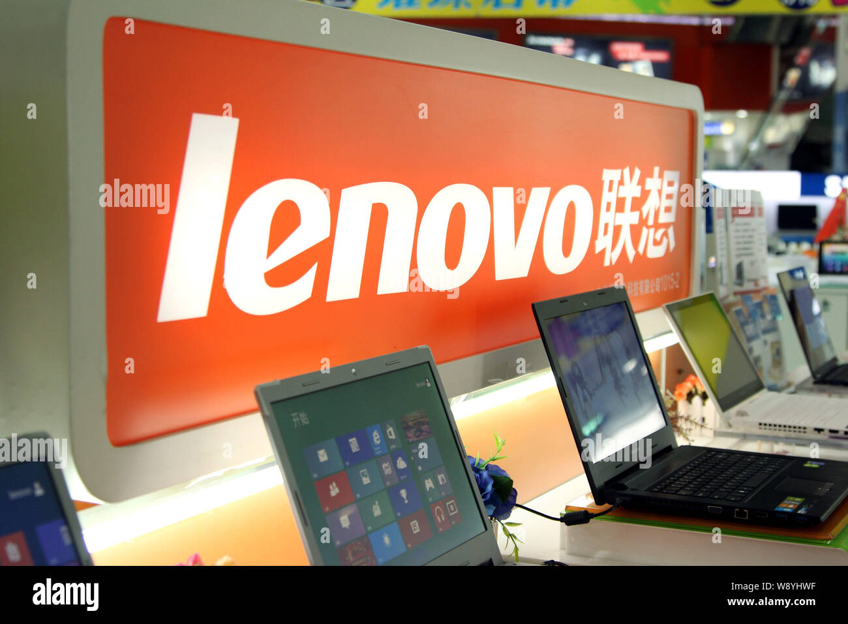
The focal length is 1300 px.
Between the laptop on display stand seen at column 378, row 465 and the black laptop keyboard seen at column 721, row 476, the one that comes first in depth is the laptop on display stand.
From where the picture was taken, point column 29, row 452 is about 4.7 ft away.
In the depth comparison of point column 141, row 170 and point column 535, row 211, the closer one is point column 141, row 170.
Point column 285, row 236 appears at a camera distance of 6.0 ft.
The real-world distance between the black laptop keyboard seen at column 721, row 476 and point column 535, row 211 is approximately 1.9 ft.
Measured point to point, point column 141, row 170 and the laptop on display stand seen at column 378, row 465 are 1.6 ft apart.
